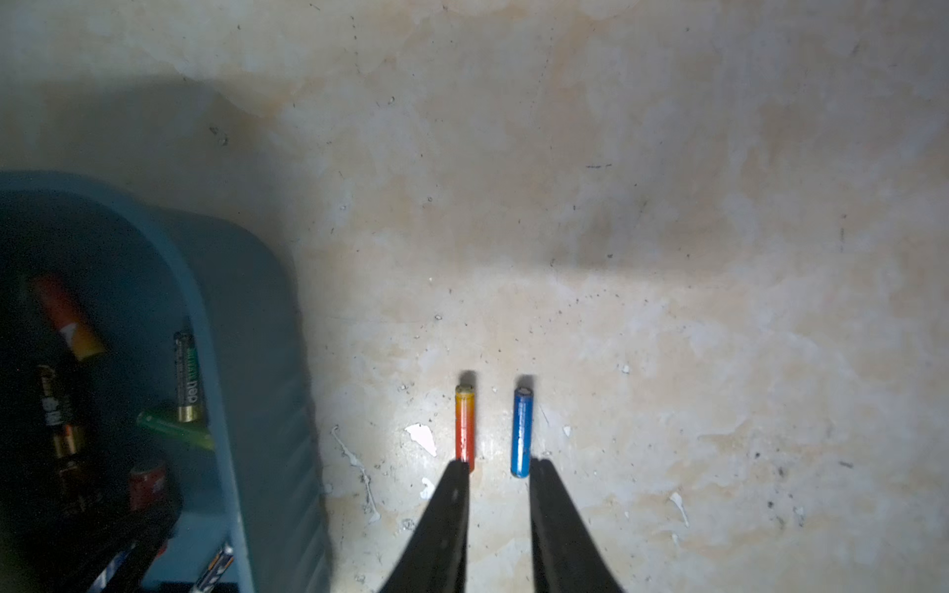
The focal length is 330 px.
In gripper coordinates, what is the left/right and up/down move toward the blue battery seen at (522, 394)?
Shift 0.7 inches right and 1.2 inches down.
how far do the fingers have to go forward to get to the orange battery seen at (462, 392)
2.6 inches forward.
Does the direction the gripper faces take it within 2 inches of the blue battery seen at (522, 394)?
Yes
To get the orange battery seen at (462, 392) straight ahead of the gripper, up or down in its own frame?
The gripper should go down.
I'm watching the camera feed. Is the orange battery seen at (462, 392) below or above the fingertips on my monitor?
The orange battery seen at (462, 392) appears above the fingertips in the picture.
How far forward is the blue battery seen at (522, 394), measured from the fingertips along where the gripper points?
Close to 2.6 inches.
